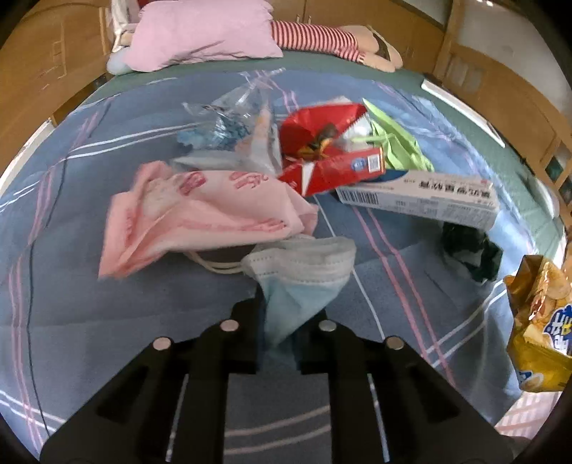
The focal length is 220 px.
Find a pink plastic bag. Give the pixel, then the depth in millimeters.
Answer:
(200, 213), 111 millimeters

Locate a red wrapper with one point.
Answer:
(321,157)

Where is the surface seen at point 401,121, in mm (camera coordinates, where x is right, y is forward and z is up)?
(224, 316, 194)

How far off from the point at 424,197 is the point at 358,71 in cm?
69.1

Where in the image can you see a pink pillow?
(204, 32)

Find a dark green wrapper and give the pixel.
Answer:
(472,250)

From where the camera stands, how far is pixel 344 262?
0.09m

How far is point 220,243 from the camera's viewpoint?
108 millimetres

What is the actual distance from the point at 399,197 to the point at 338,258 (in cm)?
9.0

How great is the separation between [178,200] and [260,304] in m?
0.07

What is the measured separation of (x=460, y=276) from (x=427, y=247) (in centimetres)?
4.7

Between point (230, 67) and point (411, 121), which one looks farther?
point (230, 67)

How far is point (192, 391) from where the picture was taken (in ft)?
0.15

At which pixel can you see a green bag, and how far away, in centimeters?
[397, 146], 17.9 centimeters

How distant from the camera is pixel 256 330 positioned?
75 millimetres

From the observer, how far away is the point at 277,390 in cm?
9.9

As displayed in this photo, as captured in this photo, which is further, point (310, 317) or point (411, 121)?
point (411, 121)

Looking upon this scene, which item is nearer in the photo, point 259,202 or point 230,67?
point 259,202

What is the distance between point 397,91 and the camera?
450 millimetres

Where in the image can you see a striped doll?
[321, 35]

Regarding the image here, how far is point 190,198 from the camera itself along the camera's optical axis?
0.368 feet

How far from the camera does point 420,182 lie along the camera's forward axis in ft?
0.45

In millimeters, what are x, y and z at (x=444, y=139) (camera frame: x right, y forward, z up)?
(341, 322, 183)
